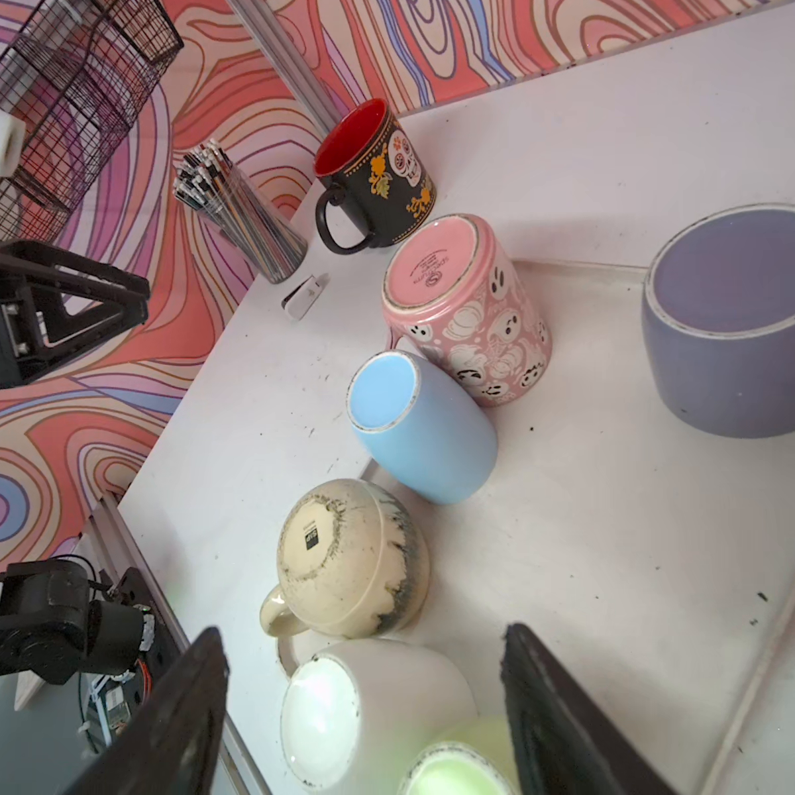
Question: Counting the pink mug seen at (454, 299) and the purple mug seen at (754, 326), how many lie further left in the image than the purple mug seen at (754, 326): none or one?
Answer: One.

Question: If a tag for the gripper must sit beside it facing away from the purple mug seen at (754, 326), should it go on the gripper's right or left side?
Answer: Left.

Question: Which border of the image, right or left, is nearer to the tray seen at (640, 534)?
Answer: Right.

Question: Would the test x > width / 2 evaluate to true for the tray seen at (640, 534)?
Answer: Yes.

